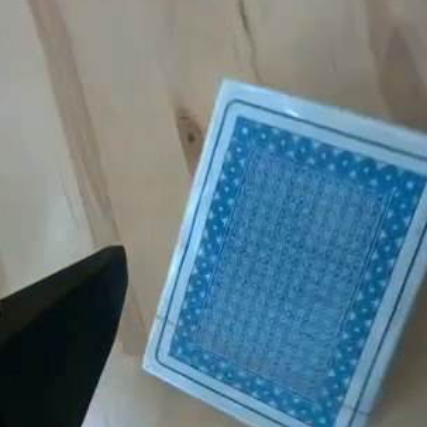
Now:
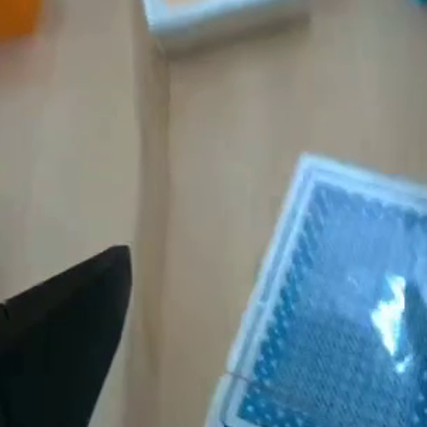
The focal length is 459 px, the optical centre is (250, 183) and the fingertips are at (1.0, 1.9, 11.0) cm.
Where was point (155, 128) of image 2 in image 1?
[43, 2]
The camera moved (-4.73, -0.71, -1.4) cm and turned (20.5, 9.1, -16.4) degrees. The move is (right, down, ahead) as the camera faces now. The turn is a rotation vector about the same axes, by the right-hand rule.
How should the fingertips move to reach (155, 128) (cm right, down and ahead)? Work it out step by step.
Same point in image 1: (43, 2)
Lens distortion: small
Without the rotation = (43, 2) rotated by (-20.5, -9.1, 16.4) degrees = (11, 107)
Parallax in x = 11 − 155 = -144 px
Pixels from centre = 11 − 250 = -239 px
Depth = (focal length × move right − pixels from centre × move ahead) ÷ parallax = (459 × (-4.73) − (-239) × (-1.4)) ÷ (-144) = (-2171.07 − 334.6) ÷ (-144) = -2505.67 ÷ (-144) = 17.4 cm
Right of the camera = (x − centre x) × depth ÷ focal length = (155 − 250) × 17.4 ÷ 459 = -3.6 cm
Down from the camera = (y − centre y) × depth ÷ focal length = (128 − 183) × 17.4 ÷ 459 = -2.1 cm
Offset = (right, down, depth) − fingertips = (-3.6, -2.1, 17.4) − (1.0, 1.9, 11.0) = (-4.6, -4.0, 6.4) cm
Between the fingers? no
